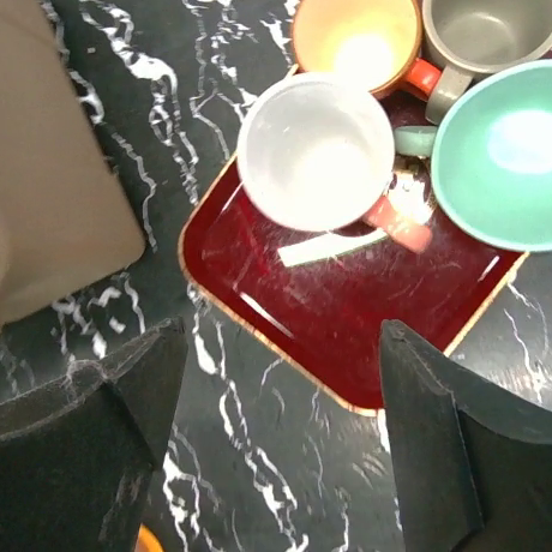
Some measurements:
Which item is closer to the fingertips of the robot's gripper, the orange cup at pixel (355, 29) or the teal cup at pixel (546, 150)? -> the orange cup
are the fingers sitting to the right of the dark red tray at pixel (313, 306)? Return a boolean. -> false
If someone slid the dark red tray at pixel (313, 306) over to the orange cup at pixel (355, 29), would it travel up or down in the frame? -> up
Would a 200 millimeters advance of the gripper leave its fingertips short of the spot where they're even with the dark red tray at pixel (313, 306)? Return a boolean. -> false
